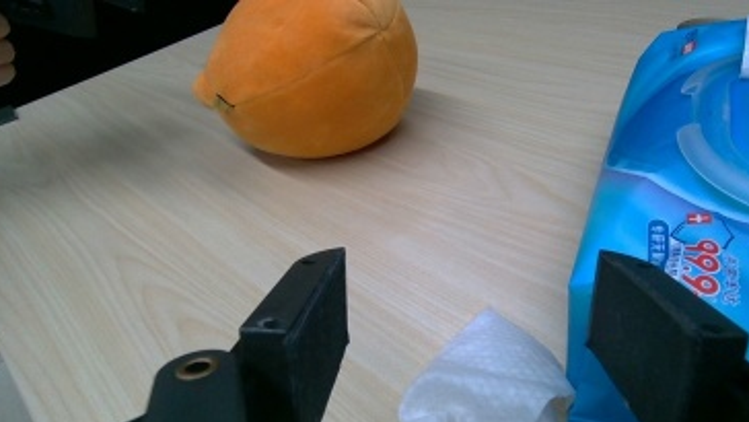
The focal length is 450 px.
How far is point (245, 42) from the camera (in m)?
0.257
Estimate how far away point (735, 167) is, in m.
0.142
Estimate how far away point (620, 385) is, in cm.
8.7
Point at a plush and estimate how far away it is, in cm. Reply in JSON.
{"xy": [305, 77], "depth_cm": 25.3}
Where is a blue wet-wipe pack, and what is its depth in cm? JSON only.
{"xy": [727, 198], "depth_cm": 13.8}
